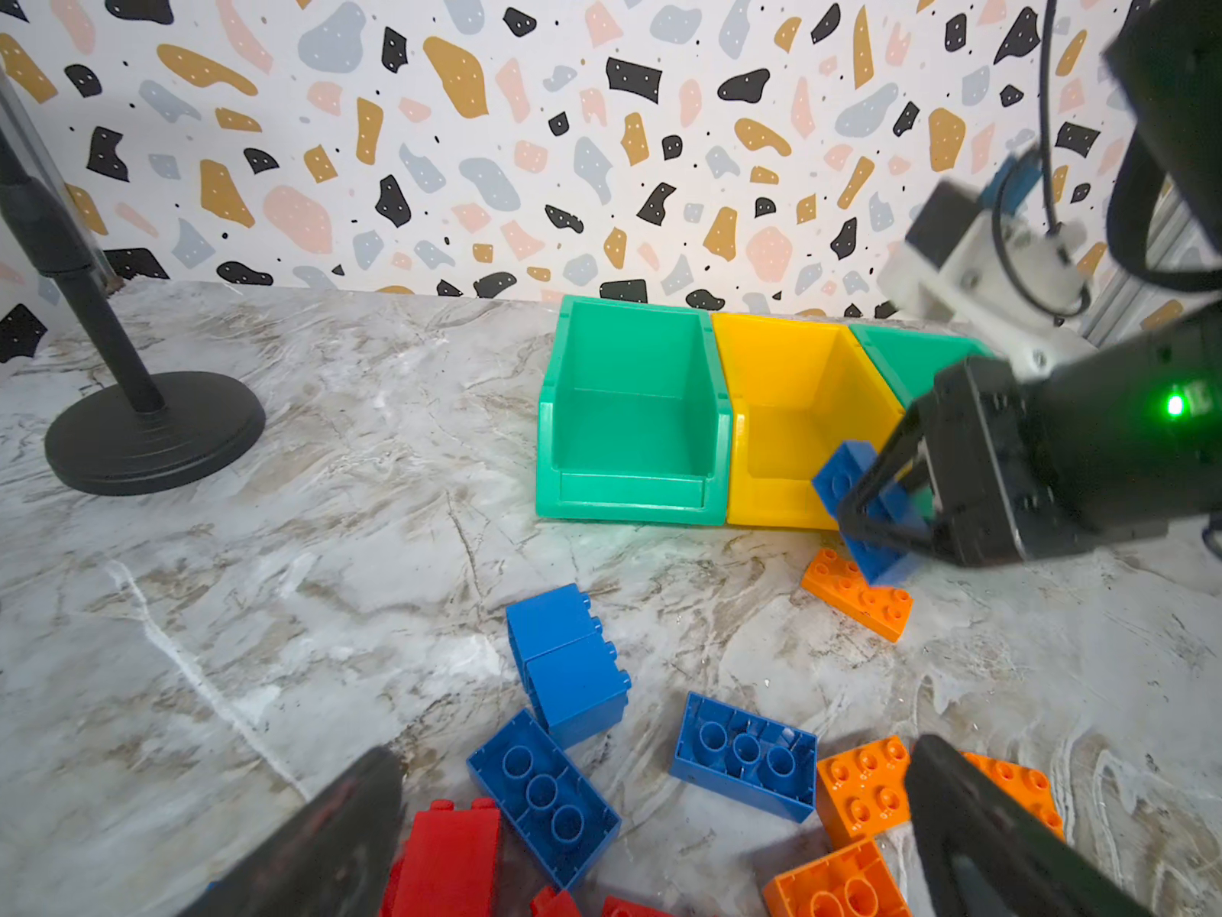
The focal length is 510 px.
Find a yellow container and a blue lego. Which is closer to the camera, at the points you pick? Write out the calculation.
Yellow container: at (806, 387), depth ≈ 46.7 cm
Blue lego: at (745, 756), depth ≈ 24.2 cm
Depths: 24.2 < 46.7
Answer: blue lego
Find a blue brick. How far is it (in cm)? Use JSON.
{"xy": [887, 568], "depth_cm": 25.0}
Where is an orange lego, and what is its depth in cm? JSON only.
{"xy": [832, 578], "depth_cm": 32.4}
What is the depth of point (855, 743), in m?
0.26
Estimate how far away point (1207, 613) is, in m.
0.36
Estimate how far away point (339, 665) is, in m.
0.26
